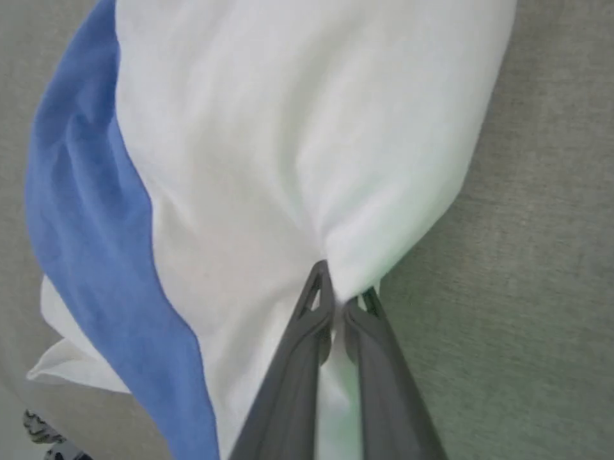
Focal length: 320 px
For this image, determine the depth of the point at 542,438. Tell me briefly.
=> About 9.7 cm from the camera.
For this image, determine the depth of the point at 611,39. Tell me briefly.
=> About 9.8 cm from the camera.
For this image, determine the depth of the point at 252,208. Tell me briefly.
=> About 13.1 cm from the camera.
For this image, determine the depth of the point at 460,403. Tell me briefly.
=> About 10.8 cm from the camera.
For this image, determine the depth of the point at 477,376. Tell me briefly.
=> About 10.6 cm from the camera.
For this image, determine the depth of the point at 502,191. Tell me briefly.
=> About 10.7 cm from the camera.
